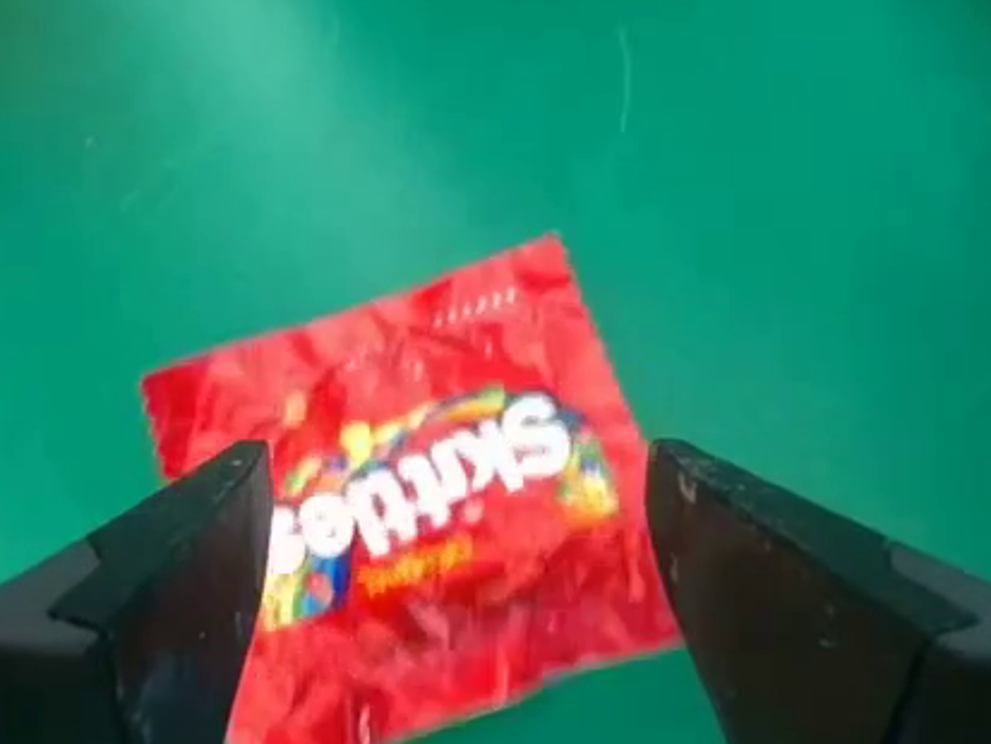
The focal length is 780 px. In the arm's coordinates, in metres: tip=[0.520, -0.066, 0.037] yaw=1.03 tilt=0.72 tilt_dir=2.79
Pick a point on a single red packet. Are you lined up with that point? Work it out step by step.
Single red packet: at (401, 498)
Going straight down, the gripper lands at: (473, 508)
Offset right in the picture ≈ -0.013 m
Offset up in the picture ≈ 0.003 m
Picture right, in the arm's axes = (cos(yaw), sin(yaw)) = (cos(1.03), sin(1.03)) = (0.515, 0.857)
Picture up, in the arm's axes = (-sin(yaw), cos(yaw)) = (-0.857, 0.515)
Move = offset right * picture right + offset up * picture up = -0.013 * (0.515, 0.857) + 0.003 * (-0.857, 0.515) = (-0.009, -0.010) m
Goal = tip + move = (0.520, -0.066) + (-0.009, -0.010) = (0.511, -0.076) m
Distance to move = sqrt((-0.009)^2 + (-0.010)^2) = 0.013 m
Lined up (within 0.02 m)? 0.013 < 0.02, so yes
